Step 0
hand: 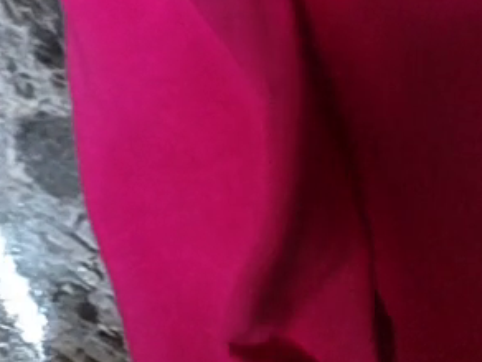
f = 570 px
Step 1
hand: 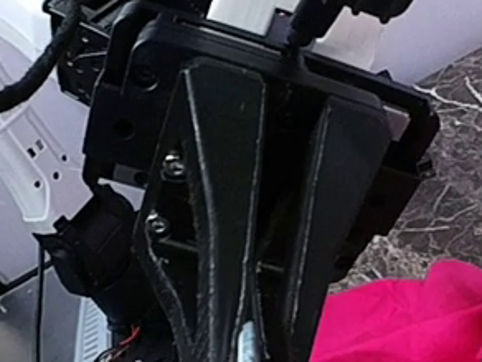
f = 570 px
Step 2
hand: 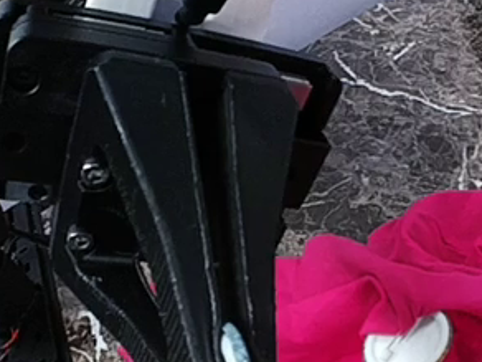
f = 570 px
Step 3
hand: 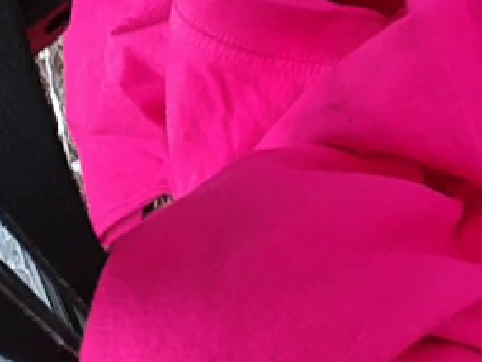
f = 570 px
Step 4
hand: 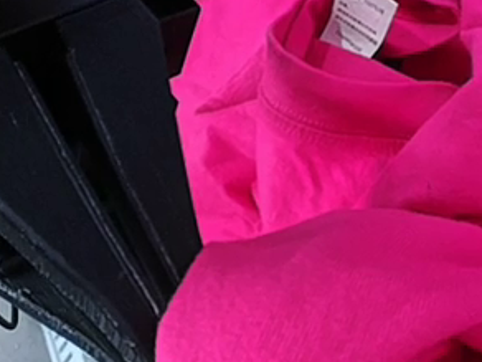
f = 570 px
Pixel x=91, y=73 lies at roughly 0.095 metres from the camera.
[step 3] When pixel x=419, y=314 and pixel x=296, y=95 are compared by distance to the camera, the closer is pixel x=419, y=314.
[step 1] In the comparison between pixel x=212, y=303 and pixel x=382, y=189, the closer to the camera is pixel x=212, y=303.
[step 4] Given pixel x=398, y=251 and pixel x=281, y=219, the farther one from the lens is pixel x=281, y=219.
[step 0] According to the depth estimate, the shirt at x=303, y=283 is 0.096 metres from the camera.
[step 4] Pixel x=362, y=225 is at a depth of 0.094 metres.
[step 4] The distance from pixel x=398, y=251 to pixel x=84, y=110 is 0.057 metres.
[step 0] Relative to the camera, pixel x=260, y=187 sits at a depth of 0.095 metres.
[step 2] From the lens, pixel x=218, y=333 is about 0.098 metres away.
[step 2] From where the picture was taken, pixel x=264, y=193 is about 0.119 metres away.
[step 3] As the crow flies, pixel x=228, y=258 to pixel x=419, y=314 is 0.029 metres.
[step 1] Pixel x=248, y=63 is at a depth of 0.141 metres.
